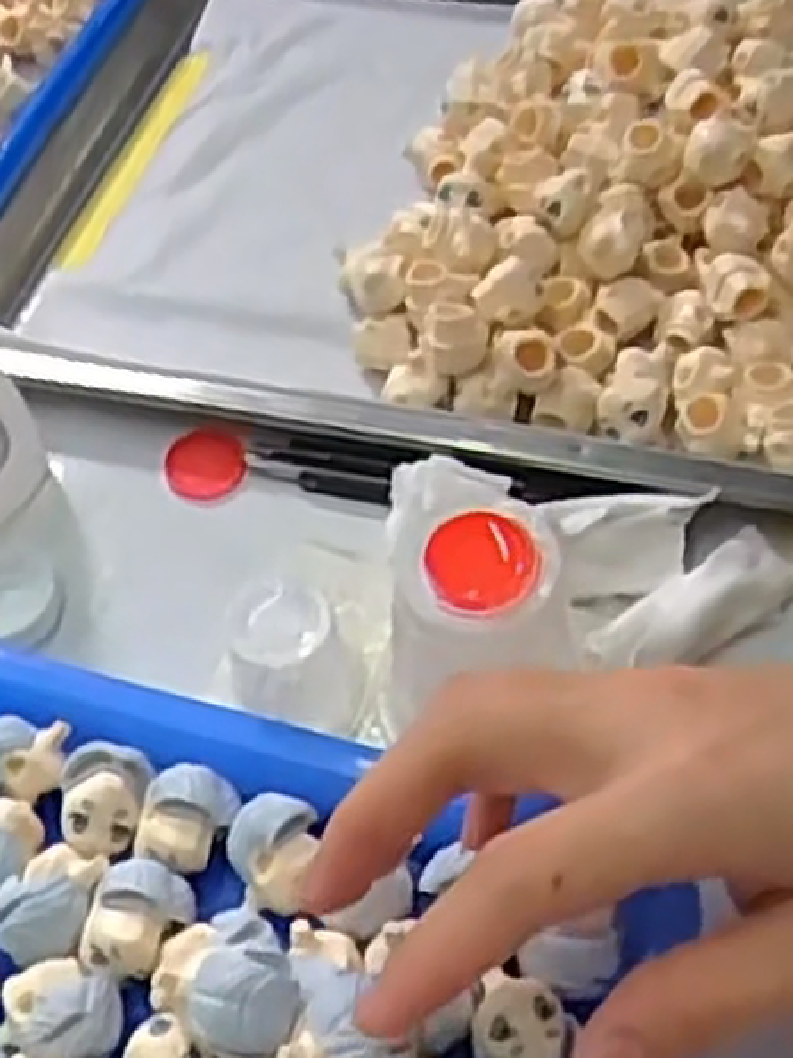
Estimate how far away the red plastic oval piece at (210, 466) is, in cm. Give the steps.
Edge pixels: (162, 466), (248, 467)
Physical span ≈ 2.7 cm
Apparent span = sqrt((248 - 162)^2 + (467 - 466)^2) = 86 px
Focal length ≈ 1380 px
Distance from the camera = focal length * physical span / apparent span = 1380 * 2.7 / 86 = 43.3 cm
